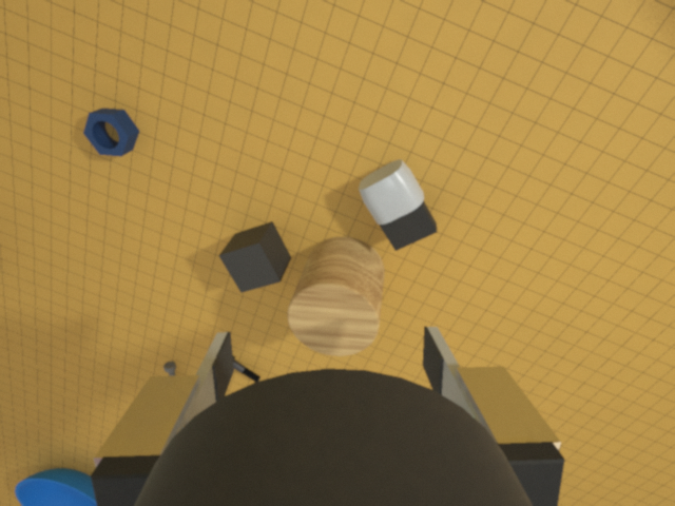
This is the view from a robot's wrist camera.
Of the two, the plug at pixel (398, 205) and the bowl at pixel (54, 491), the farther is the bowl.
The segment joining the nut at pixel (102, 136) and the cylinder at pixel (339, 297) has a length of 0.135 m.
Weighing the block at pixel (255, 257) against the bolt at pixel (245, 370) for camera distance, the nearer is the block.
Of the cylinder at pixel (339, 297) and the surface at (287, 299), the more remote from the camera is the surface at (287, 299).
Of the surface at (323, 164) and the surface at (162, 283), the one with the larger depth is the surface at (162, 283).
Comparing how far the nut at pixel (102, 136) and the surface at (595, 482) are from the camera, the nearer is the nut at pixel (102, 136).
